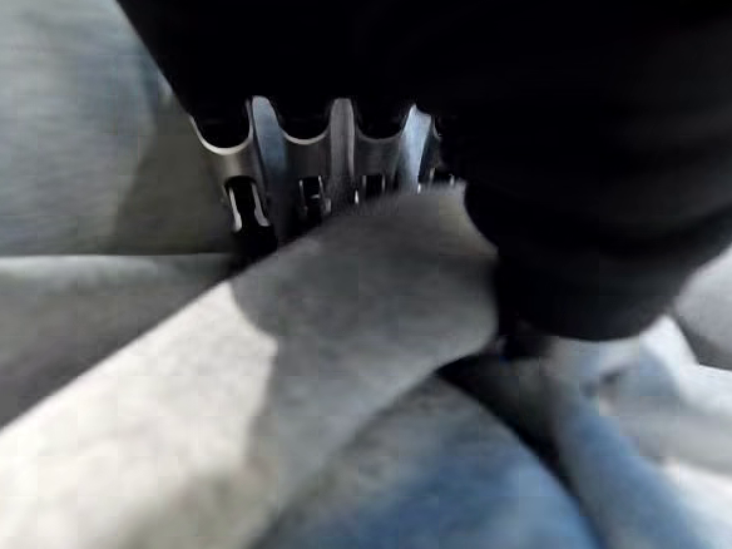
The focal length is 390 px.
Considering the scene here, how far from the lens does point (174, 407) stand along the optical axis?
61 millimetres

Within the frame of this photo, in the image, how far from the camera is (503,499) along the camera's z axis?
5.9cm

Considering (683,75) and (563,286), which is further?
(563,286)

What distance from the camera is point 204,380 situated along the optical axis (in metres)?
0.07

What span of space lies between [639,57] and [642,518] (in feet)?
0.21

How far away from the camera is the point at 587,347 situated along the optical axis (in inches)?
2.97

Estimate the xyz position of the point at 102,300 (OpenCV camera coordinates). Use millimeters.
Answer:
(-55, 5, 83)

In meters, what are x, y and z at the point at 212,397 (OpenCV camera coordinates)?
(-0.025, 0.020, 0.063)

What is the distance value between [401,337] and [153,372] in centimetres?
4.4

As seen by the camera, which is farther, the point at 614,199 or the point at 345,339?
the point at 345,339

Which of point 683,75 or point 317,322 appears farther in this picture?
point 317,322

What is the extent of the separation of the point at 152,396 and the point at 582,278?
71mm

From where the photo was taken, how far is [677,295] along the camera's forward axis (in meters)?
0.07

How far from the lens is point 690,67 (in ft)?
0.14

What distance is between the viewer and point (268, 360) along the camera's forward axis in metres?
0.07

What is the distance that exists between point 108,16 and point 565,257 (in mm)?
95

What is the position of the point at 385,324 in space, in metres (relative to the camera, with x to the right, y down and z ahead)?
(0.004, 0.010, 0.075)

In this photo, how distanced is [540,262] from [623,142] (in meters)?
0.02

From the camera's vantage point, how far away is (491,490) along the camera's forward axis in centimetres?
6.1

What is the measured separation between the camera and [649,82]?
0.142 feet
